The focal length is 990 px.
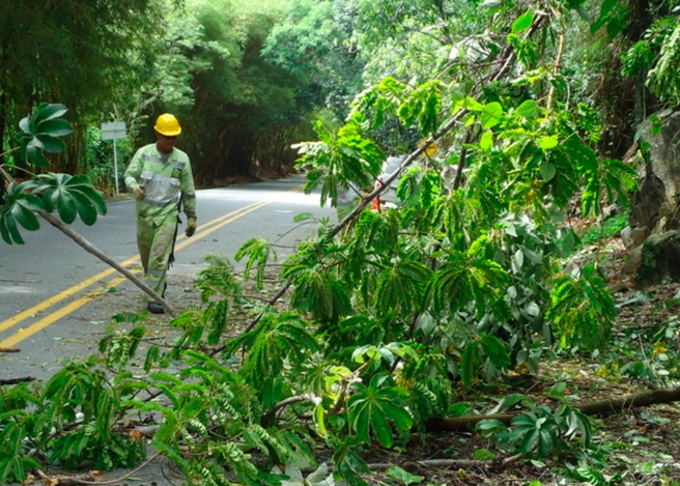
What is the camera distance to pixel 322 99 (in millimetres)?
56636

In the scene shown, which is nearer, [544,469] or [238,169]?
[544,469]

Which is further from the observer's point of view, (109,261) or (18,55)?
(18,55)

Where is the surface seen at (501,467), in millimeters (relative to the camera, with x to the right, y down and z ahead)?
(843, 1177, 5192)

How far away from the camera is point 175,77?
40.6 metres

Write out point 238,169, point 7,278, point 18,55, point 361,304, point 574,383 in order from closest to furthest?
point 361,304 < point 574,383 < point 7,278 < point 18,55 < point 238,169

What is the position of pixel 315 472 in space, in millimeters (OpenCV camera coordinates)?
(-118, 1111, 4807)

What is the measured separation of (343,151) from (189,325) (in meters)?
1.32

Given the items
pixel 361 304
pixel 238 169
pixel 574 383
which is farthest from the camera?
pixel 238 169

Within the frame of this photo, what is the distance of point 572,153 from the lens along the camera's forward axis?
511 centimetres

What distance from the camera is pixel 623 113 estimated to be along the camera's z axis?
13.3 metres

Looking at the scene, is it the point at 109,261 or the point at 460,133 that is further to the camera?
the point at 460,133

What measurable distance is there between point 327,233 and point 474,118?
1073 millimetres

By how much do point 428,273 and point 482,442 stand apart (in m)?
1.05

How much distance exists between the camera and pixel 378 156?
5604 millimetres

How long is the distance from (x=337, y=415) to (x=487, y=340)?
137 centimetres

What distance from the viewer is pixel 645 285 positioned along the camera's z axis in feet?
36.9

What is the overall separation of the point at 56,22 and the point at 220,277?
16.0 meters

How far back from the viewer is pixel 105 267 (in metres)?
12.9

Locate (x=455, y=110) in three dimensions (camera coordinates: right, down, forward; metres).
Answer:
(0.66, -0.76, 5.68)

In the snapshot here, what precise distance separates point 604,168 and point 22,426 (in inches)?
128

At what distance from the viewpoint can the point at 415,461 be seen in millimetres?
5224

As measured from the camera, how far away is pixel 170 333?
29.1 feet
